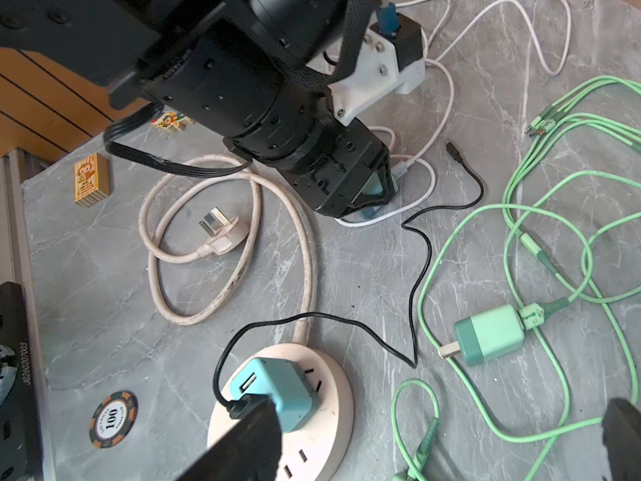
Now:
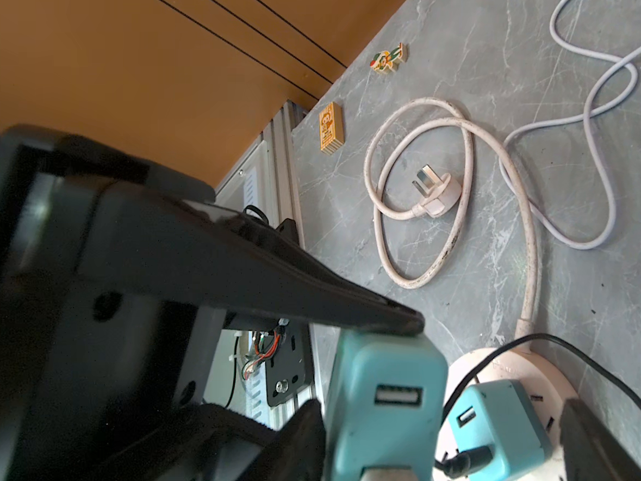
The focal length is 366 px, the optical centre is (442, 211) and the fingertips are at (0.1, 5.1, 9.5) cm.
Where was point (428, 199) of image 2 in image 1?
[215, 237]
